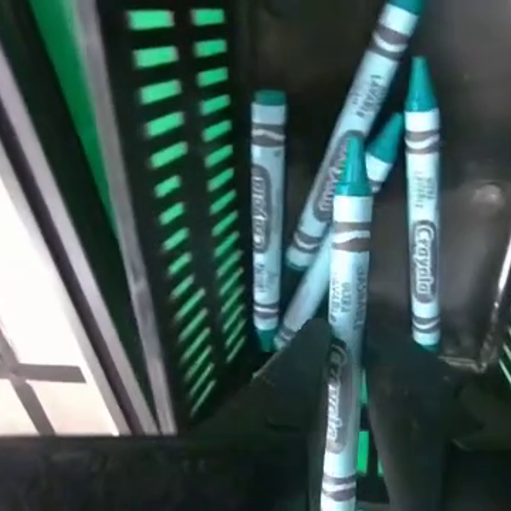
> The gripper should point straight at the teal crayon at pixel column 383, row 146. How far must it move in each in-plane direction?
Right 1 centimeter, up 4 centimeters
> Determine, in the wrist camera frame, whether the TCP must shift up or down to point straight at the blue crayon at pixel column 267, row 108.
Up
> Along the viewing direction, how far away is the teal crayon at pixel column 383, row 146?
12 centimeters
> What side-to-side motion aligns the claw with the blue crayon at pixel column 267, row 108?
Left 2 centimeters
